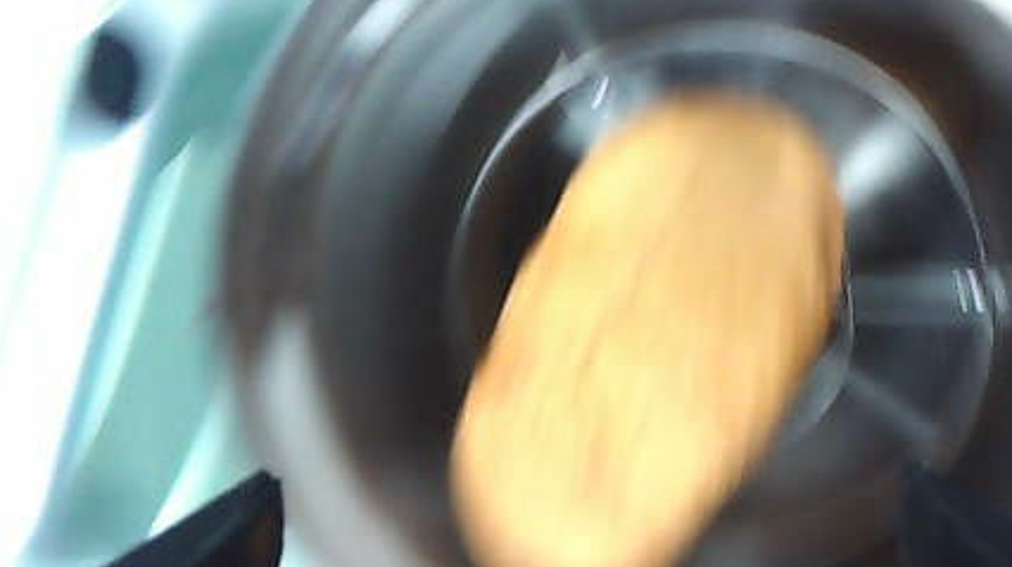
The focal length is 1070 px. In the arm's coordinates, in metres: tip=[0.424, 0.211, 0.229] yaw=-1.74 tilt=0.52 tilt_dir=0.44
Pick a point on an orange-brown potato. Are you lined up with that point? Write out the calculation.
Orange-brown potato: pixel (668, 309)
Where the gripper would land: (692, 446)
Gap right in the image ≈ -0.004 m
Gap up in the image ≈ 0.022 m
Image right, in the arm's axes = (cos(yaw), sin(yaw)) = (cos(-1.74), sin(-1.74)) = (-0.168, -0.986)
Image up, in the arm's axes = (-sin(yaw), cos(yaw)) = (0.986, -0.168)
Move = gap right × image right + gap up × image up = -0.004 × (-0.168, -0.986) + 0.022 × (0.986, -0.168) = (0.022, 0.000) m
Target = tip + move = (0.424, 0.211) + (0.022, 0.000) = (0.446, 0.211) m
Length of the move = √(0.022² + 0.000²) = 0.022 m
Lined up (within 0.02 m)? 0.022 ≥ 0.02, so no
